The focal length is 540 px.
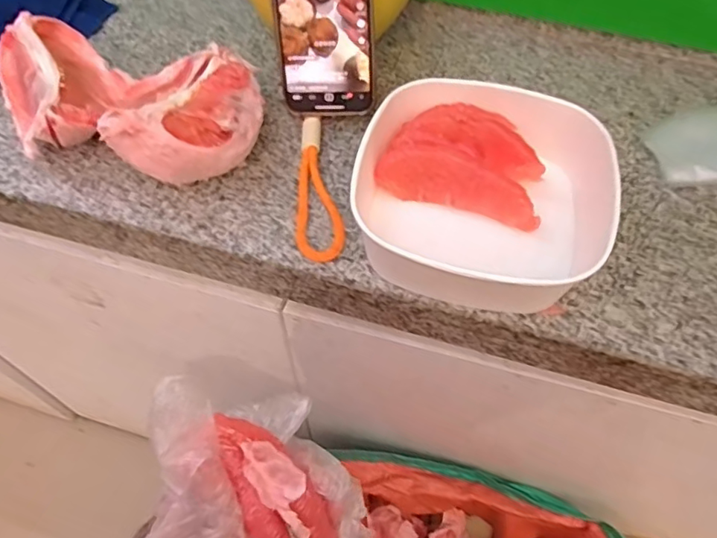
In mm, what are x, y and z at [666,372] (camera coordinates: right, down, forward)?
(191, 64, 325)

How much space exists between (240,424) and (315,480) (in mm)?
44

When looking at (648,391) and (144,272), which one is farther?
(144,272)

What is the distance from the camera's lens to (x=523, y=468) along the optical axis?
572 mm

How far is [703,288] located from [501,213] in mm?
145

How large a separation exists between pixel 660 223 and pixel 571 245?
76mm

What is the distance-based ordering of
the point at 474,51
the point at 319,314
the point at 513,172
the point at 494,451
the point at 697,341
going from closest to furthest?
the point at 697,341, the point at 513,172, the point at 319,314, the point at 474,51, the point at 494,451

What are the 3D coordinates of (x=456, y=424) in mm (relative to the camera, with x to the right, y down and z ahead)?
(97, 154, 529)

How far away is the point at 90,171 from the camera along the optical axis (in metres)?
0.407

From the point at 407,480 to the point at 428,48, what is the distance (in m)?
0.460

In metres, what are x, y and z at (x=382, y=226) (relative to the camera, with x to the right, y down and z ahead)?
(0.017, -0.029, 0.371)

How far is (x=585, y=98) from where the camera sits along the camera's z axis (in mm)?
459

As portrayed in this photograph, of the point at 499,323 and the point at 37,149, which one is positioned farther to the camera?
the point at 37,149

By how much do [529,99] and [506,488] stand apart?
431 millimetres

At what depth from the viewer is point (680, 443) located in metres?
0.444

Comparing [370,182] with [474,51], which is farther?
[474,51]

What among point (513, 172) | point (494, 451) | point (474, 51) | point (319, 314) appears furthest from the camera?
point (494, 451)

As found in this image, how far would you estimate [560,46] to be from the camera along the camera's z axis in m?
0.496

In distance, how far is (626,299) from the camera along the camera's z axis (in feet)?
1.149

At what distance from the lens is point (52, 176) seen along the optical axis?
1.326 ft

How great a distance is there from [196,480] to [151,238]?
8.32 inches

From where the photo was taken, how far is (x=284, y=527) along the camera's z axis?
23.8 centimetres

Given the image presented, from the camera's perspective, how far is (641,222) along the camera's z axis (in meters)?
0.384
